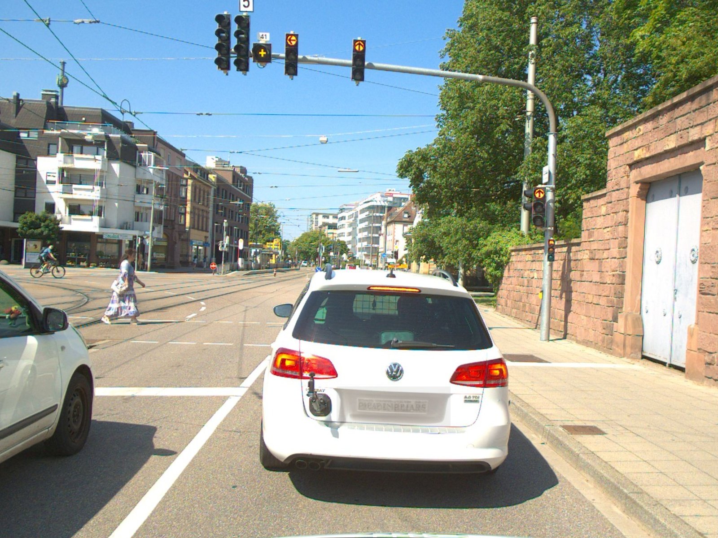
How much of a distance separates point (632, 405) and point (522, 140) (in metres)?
21.5

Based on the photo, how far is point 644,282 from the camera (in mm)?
12379

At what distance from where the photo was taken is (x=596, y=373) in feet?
33.4

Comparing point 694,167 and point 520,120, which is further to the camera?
point 520,120

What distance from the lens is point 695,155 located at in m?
10.3

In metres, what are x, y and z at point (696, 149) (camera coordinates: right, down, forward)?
(4.82, -1.62, 10.25)

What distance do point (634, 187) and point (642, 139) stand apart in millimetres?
831

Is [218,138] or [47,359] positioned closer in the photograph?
[47,359]

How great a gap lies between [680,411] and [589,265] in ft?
25.2

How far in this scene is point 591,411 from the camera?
7.25 metres

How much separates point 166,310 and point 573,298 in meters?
11.6

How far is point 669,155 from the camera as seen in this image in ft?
36.5

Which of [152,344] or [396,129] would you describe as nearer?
[152,344]

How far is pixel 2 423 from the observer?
430 cm

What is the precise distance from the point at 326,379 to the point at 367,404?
0.51 m

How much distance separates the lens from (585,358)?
12.0 m

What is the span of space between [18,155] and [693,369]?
72884 mm

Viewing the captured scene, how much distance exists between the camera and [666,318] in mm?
11510

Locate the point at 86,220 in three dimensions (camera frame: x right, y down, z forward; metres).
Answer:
(-25.86, -4.42, 69.42)

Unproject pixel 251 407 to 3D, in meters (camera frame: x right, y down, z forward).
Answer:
(-1.11, 1.36, 7.48)

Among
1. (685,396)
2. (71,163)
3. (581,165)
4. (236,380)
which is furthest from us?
(71,163)

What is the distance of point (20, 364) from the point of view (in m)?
4.61

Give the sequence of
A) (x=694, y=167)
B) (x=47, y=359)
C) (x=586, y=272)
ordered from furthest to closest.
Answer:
(x=586, y=272) → (x=694, y=167) → (x=47, y=359)
